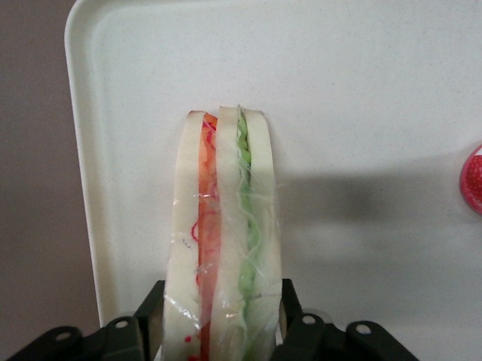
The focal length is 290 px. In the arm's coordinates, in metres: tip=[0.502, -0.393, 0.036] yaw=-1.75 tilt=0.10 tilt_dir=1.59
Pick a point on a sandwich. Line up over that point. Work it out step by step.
Sandwich: at (227, 241)
Spot straight below the gripper: (221, 278)
Gap right in the image ≈ 0.010 m
Gap up in the image ≈ 0.037 m
Image right, in the arm's axes = (cos(yaw), sin(yaw)) = (cos(-1.75), sin(-1.75)) = (-0.178, -0.984)
Image up, in the arm's axes = (-sin(yaw), cos(yaw)) = (0.984, -0.178)
Move = gap right · image right + gap up · image up = 0.010 · (-0.178, -0.984) + 0.037 · (0.984, -0.178) = (0.035, -0.016) m
Target = tip + move = (0.502, -0.393) + (0.035, -0.016) = (0.537, -0.409) m
Length of the move = √(0.035² + (-0.016)²) = 0.038 m
Lined up already (within 0.02 m)? 0.038 ≥ 0.02, so no
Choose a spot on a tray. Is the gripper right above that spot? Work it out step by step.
Tray: at (361, 90)
Spot straight below the gripper: (221, 278)
Gap right in the image ≈ 0.079 m
Gap up in the image ≈ 0.103 m
Image right, in the arm's axes = (cos(yaw), sin(yaw)) = (cos(-1.75), sin(-1.75)) = (-0.178, -0.984)
Image up, in the arm's axes = (-sin(yaw), cos(yaw)) = (0.984, -0.178)
Move = gap right · image right + gap up · image up = 0.079 · (-0.178, -0.984) + 0.103 · (0.984, -0.178) = (0.087, -0.096) m
Target = tip + move = (0.502, -0.393) + (0.087, -0.096) = (0.589, -0.489) m
Length of the move = √(0.087² + (-0.096)²) = 0.130 m
Lined up (within 0.02 m)? 0.130 ≥ 0.02, so no
